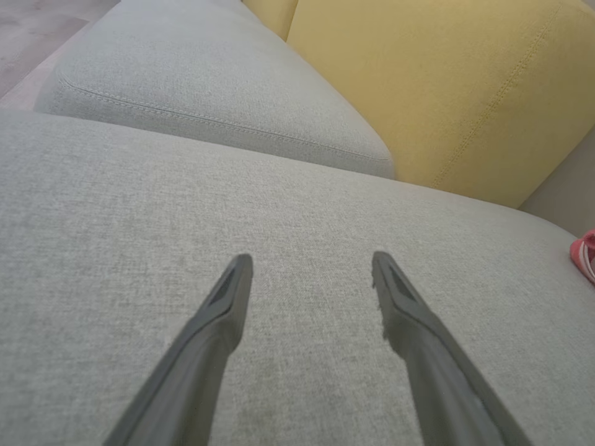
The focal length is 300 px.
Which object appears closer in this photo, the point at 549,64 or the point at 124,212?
the point at 124,212

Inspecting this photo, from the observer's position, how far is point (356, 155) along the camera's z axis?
0.52 meters

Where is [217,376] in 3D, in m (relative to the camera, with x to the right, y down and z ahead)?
(-0.019, 0.037, 0.071)

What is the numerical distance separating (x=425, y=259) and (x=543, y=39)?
46.4 cm

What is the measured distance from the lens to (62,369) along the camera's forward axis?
0.307 ft

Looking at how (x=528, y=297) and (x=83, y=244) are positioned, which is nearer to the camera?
(x=83, y=244)

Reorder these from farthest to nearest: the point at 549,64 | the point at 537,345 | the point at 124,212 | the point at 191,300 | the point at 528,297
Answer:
the point at 549,64, the point at 528,297, the point at 537,345, the point at 124,212, the point at 191,300

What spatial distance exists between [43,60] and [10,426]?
1515 millimetres

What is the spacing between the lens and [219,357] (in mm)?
74

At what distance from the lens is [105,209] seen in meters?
0.15

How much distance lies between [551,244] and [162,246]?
0.44 m

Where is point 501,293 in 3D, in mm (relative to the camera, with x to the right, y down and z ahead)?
(152, 52, 214)

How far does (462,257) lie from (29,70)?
1426 millimetres

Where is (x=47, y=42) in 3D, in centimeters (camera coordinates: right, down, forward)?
(-105.3, -76.2, 128.8)

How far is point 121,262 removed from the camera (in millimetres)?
132

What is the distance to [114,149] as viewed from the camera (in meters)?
0.21

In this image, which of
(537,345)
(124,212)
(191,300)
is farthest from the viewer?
(537,345)

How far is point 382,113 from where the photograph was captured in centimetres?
68.5

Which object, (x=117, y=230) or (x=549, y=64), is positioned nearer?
(x=117, y=230)

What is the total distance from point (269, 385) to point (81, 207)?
125 millimetres

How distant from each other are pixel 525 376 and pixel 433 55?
603 millimetres

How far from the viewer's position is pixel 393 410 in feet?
0.39

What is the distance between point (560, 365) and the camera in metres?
0.17
